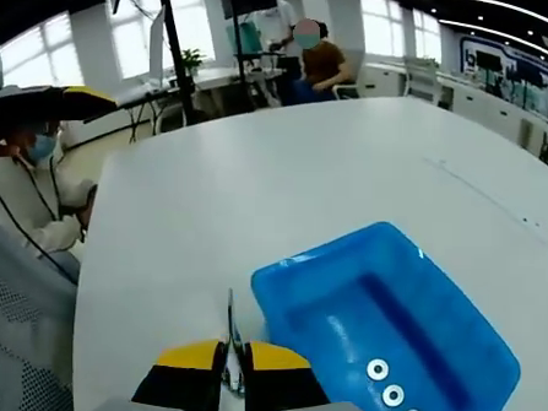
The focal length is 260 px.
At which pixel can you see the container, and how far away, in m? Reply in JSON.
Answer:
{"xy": [412, 308], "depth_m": 0.169}

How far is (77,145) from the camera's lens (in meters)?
3.294

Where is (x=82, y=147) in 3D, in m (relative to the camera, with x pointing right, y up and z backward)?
(-3.051, 0.993, -3.277)

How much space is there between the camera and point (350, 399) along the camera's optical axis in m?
0.127

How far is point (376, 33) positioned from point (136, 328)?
5854mm

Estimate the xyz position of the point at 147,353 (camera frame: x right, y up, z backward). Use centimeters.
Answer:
(-9.2, -11.3, -15.5)

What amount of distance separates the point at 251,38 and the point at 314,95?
667mm

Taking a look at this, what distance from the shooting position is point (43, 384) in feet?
0.362

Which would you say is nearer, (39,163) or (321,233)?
(321,233)

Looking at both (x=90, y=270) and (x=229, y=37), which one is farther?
(x=229, y=37)

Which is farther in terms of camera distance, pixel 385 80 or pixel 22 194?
pixel 385 80

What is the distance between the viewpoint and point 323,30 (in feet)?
5.394

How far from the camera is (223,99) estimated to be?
2470 millimetres

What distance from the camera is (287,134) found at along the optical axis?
0.529 metres

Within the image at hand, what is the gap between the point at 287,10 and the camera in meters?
2.124

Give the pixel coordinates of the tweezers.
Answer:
(231, 331)

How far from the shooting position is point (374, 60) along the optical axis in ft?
14.282

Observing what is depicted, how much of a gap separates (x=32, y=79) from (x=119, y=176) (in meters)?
4.266

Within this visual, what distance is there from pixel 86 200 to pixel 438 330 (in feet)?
3.274
